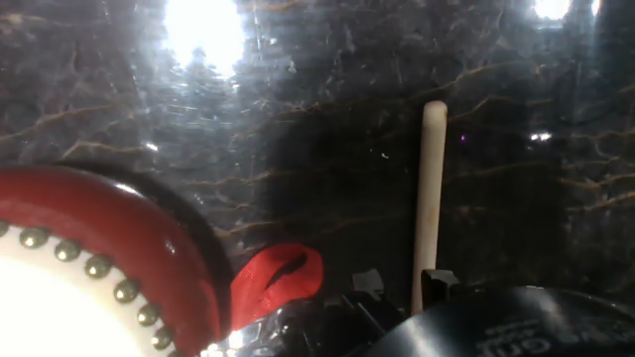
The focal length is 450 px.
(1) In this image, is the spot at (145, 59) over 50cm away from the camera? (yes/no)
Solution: No
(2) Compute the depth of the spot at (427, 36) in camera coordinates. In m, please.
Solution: 0.280m
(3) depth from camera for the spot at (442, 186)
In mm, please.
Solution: 304mm
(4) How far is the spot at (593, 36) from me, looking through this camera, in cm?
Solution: 29.2cm
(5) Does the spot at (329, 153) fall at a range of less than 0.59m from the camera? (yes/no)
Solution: Yes
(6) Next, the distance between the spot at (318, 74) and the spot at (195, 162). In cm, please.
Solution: 9.4cm
